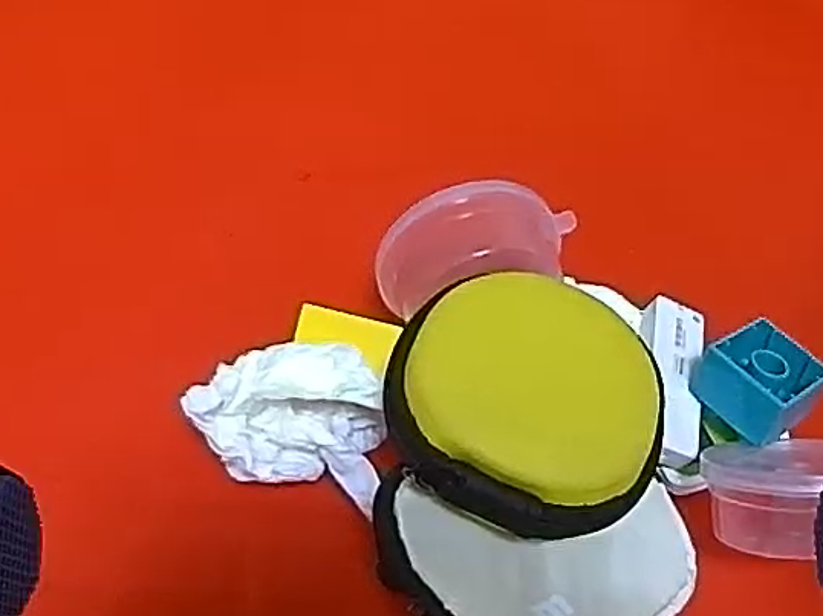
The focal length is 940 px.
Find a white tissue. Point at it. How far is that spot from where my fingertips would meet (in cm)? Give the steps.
Where the fingertips would meet: pixel (428, 463), depth: about 13.1 cm
White tissue: pixel (279, 413), depth: about 26.2 cm
Ahead = object depth - fingertip depth = 26.2 - 13.1 = 13.1 cm
Right of the fingertips: about -4.3 cm
Down from the fingertips: about 2.1 cm
Distance = sqrt(ahead^2 + right^2 + down^2) = sqrt(13.1^2 + (-4.3)^2 + 2.1^2) = 13.9 cm
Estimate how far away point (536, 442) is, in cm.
22.8
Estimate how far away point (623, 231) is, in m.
0.353
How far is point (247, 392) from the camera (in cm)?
25.8
